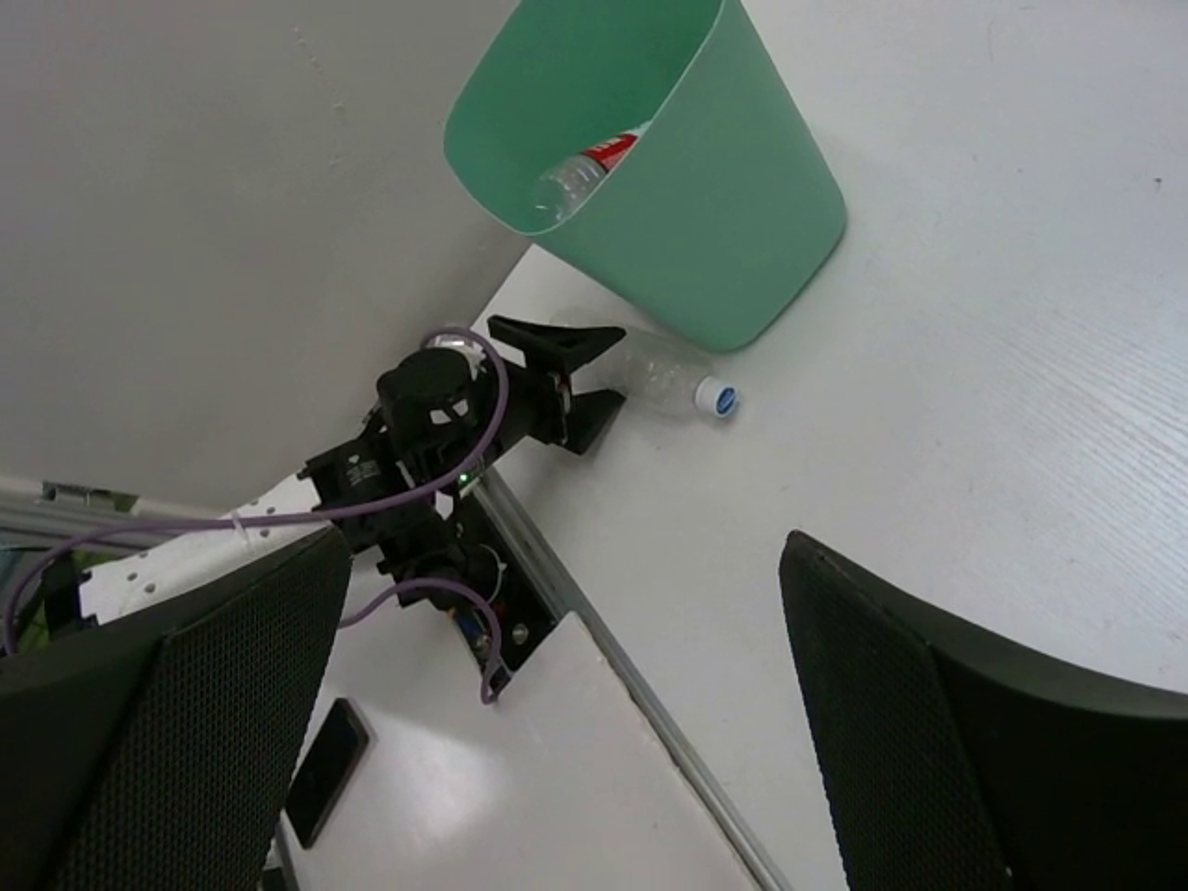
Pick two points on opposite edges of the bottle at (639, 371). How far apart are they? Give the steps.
Physical span: about 6.6 cm
Opposite edges: (629, 397), (656, 334)
Apparent span = sqrt((656 - 629)^2 + (397 - 334)^2) = 69 px
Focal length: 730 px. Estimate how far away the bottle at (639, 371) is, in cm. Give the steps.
Distance from the camera = focal length * physical span / apparent span = 730 * 6.6 / 69 = 69.8 cm
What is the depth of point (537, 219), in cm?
56.9
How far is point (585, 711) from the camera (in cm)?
65.2
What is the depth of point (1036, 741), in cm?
6.3
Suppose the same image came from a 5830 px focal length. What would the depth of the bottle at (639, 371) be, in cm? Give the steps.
Distance from the camera = focal length * physical span / apparent span = 5830 * 6.6 / 69 = 557.7 cm
